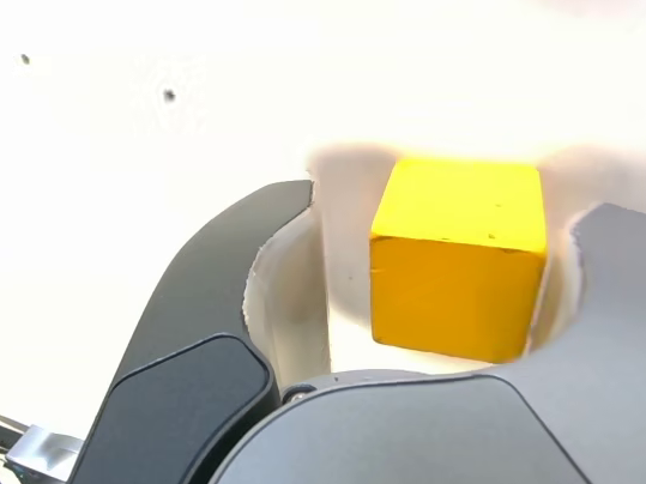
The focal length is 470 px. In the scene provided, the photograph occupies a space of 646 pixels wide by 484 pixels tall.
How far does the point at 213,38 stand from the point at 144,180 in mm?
68

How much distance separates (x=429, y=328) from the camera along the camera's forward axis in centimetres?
12.2

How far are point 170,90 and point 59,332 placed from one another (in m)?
0.197

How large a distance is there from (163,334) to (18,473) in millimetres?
414

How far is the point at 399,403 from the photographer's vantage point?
0.194ft

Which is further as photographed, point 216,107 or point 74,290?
point 74,290

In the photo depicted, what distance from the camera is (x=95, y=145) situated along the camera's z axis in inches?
7.02

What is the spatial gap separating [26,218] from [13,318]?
0.334 feet

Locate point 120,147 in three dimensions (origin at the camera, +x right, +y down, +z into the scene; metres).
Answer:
(-0.077, -0.036, 0.175)

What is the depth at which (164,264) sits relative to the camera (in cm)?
20.8

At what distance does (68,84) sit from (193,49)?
2.23 inches

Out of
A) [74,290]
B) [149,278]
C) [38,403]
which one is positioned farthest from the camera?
[38,403]

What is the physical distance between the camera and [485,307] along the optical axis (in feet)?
0.373

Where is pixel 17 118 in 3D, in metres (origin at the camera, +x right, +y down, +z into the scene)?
(-0.122, -0.050, 0.182)

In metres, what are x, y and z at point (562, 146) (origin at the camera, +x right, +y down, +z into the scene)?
(0.065, -0.026, 0.126)

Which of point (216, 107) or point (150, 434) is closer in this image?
point (150, 434)

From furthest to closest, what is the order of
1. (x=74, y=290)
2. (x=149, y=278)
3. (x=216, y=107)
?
(x=74, y=290) → (x=149, y=278) → (x=216, y=107)

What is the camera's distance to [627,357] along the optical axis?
0.205 feet

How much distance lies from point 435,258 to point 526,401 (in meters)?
0.054

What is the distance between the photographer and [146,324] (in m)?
0.080

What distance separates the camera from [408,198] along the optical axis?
123mm

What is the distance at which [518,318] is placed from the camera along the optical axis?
113 millimetres

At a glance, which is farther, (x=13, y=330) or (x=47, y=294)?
(x=13, y=330)
